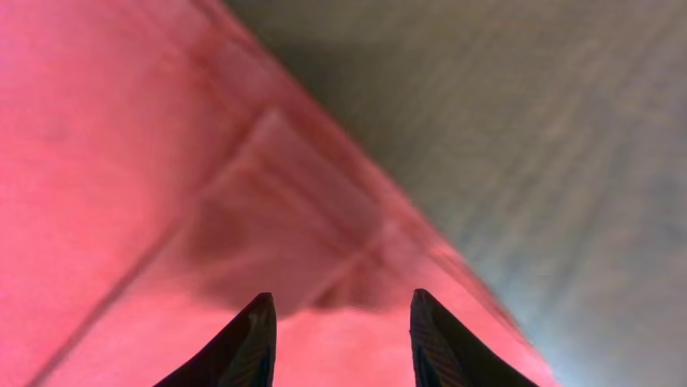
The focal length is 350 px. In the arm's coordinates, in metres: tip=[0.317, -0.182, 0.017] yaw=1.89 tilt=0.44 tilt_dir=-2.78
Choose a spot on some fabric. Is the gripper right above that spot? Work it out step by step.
Fabric: at (194, 197)
Spot straight below the gripper: (341, 292)
Gap right in the picture: about -0.051 m
Gap up in the picture: about 0.033 m
Picture right, in the arm's axes = (cos(yaw), sin(yaw)) = (cos(1.89), sin(1.89)) = (-0.314, 0.949)
Picture up, in the arm's axes = (-sin(yaw), cos(yaw)) = (-0.949, -0.314)
Move = gap right * picture right + gap up * picture up = -0.051 * (-0.314, 0.949) + 0.033 * (-0.949, -0.314) = (-0.015, -0.059) m
New position = tip + move = (0.317, -0.182) + (-0.015, -0.059) = (0.302, -0.241) m
Distance to move = sqrt((-0.015)^2 + (-0.059)^2) = 0.061 m
Lined up (within 0.02 m)? 0.061 >= 0.02, so no
